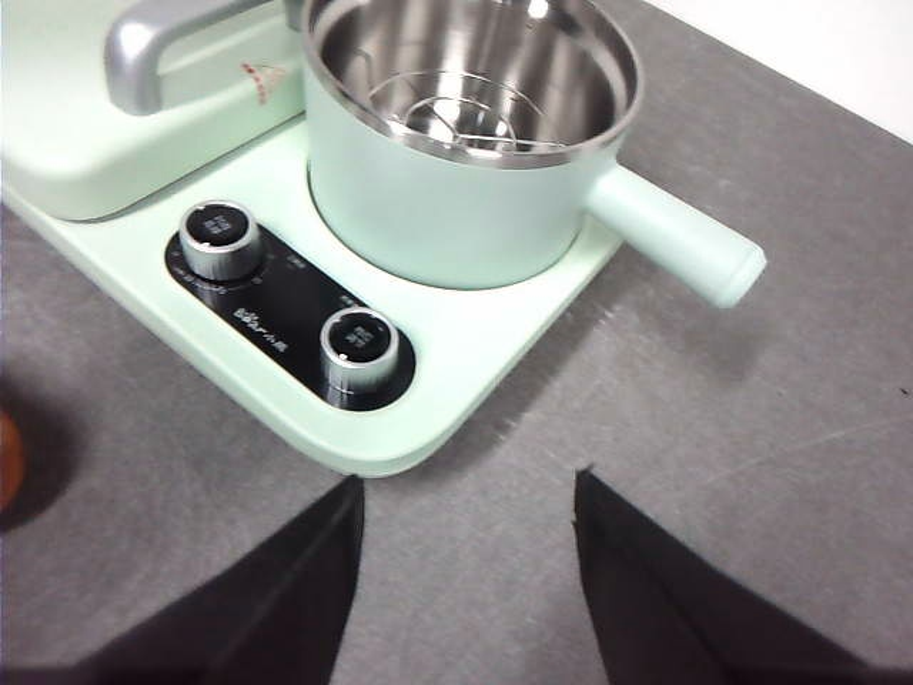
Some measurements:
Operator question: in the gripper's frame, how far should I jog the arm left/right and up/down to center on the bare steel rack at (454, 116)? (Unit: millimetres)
8 mm left; 59 mm up
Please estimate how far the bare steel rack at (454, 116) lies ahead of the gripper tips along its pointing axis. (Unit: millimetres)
271 mm
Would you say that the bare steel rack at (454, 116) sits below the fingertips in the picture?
no
